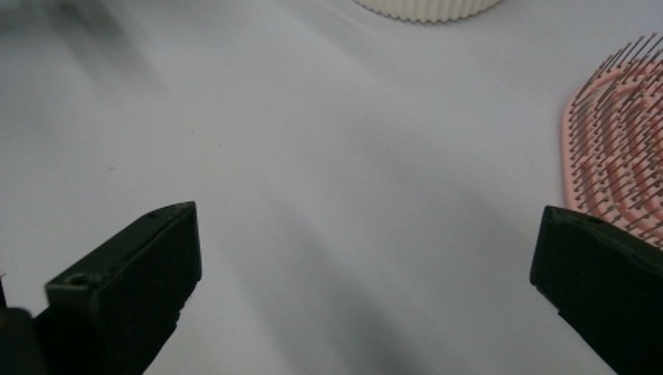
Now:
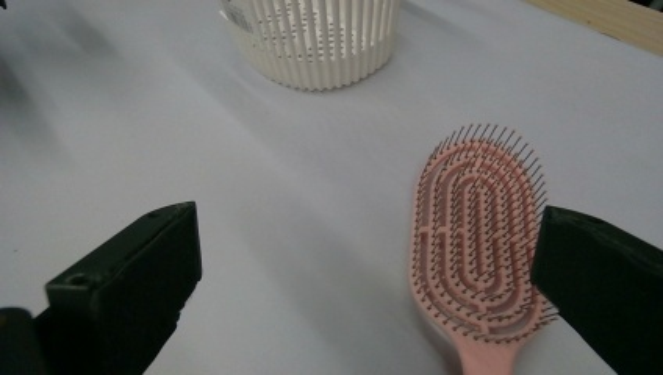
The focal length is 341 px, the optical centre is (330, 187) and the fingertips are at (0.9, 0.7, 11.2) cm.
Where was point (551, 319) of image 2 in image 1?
out of view
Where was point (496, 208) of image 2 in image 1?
out of view
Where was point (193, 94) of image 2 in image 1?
[289, 27]
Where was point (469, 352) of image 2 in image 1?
out of view
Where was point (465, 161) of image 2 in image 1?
[633, 85]
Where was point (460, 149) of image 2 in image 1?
[626, 71]
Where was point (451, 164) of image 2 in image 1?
[614, 88]
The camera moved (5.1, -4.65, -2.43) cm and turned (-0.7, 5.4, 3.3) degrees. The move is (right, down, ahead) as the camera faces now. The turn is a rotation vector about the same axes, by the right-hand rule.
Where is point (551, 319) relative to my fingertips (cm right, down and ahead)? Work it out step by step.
Match in image 1: out of view, so can't triangulate
Depth by eye ≈ 17.0 cm
Right of the camera = (x − centre x) × depth / focal length = (551 − 330) × 17.0 / 341 = 11.0 cm
Down from the camera = (y − centre y) × depth / focal length = (319 − 187) × 17.0 / 341 = 6.6 cm
From the fingertips = (right, down, depth) − fingertips = (11.0, 6.6, 17.0) − (0.9, 0.7, 11.2) = (10.1, 5.9, 5.8) cm
If I closed now, would that point be between the fingertips? no
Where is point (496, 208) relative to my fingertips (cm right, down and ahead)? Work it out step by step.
Match in image 1: out of view, so can't triangulate
Depth by eye ≈ 19.6 cm
Right of the camera = (x − centre x) × depth / focal length = (496 − 330) × 19.6 / 341 = 9.5 cm
Down from the camera = (y − centre y) × depth / focal length = (208 − 187) × 19.6 / 341 = 1.2 cm
From the fingertips = (right, down, depth) − fingertips = (9.5, 1.2, 19.6) − (0.9, 0.7, 11.2) = (8.6, 0.5, 8.4) cm
If I closed now, would that point be between the fingertips? no
